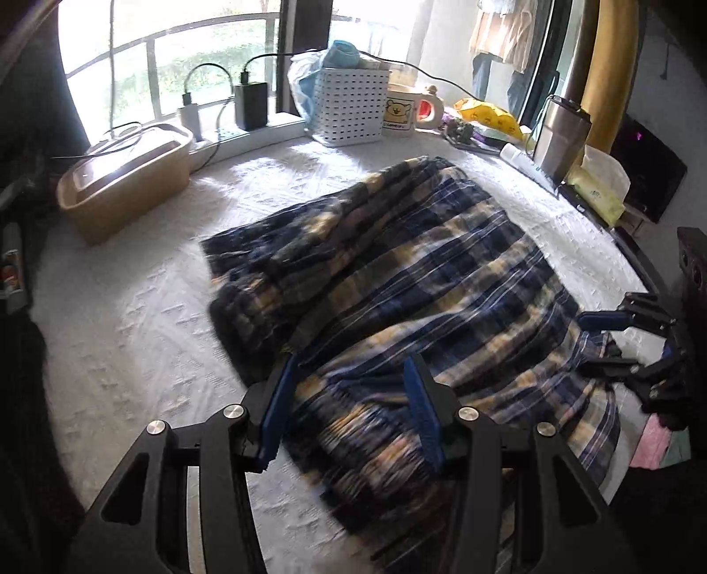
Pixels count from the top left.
Operator: Please report the distance between the lens and point 188,104.
Robot: 23.9 cm
Operator: How far back from the lens is point 350,179?
Robot: 27.6 cm
Operator: How far from the camera would you say point 222,154 is?
Robot: 28.6 cm
Operator: what is distance of point 294,273 to the camera
Robot: 15.5 cm
Operator: Which is farther away in this picture, point 461,155 or point 485,351?
Robot: point 461,155
